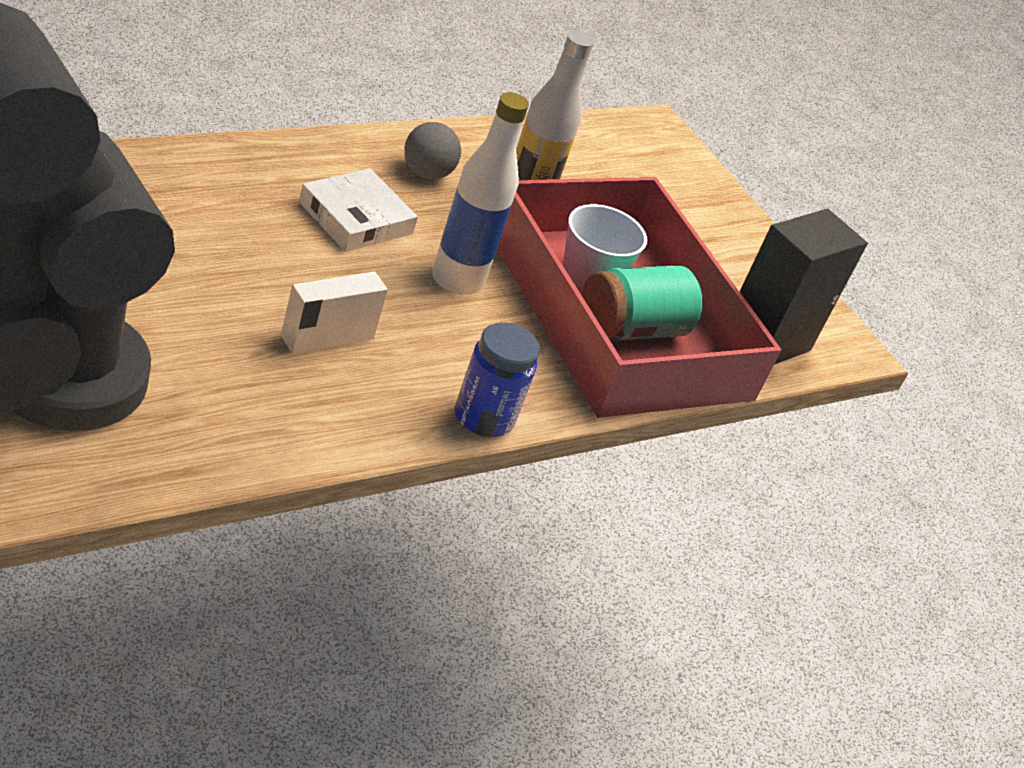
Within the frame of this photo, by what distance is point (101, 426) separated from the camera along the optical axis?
138.8 centimetres

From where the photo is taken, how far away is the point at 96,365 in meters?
1.375

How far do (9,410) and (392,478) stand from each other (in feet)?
1.147

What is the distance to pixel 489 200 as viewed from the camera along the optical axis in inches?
62.78

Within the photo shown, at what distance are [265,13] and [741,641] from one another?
1.783m

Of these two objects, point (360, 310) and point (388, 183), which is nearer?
point (360, 310)

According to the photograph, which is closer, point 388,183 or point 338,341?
point 338,341

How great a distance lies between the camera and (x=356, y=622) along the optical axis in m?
2.212

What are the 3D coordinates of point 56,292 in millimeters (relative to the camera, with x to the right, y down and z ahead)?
(-386, -77, 1312)

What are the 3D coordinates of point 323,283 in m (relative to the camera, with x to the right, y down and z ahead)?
(-0.185, -0.099, 1.519)

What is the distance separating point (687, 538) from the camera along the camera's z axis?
252.1 cm

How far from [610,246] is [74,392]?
0.651 meters

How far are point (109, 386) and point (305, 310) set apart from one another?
0.209 m

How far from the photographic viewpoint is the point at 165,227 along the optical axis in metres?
1.280

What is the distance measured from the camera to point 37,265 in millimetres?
1272

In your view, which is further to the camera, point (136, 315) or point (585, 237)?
point (585, 237)

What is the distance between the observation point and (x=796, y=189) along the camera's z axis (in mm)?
3424
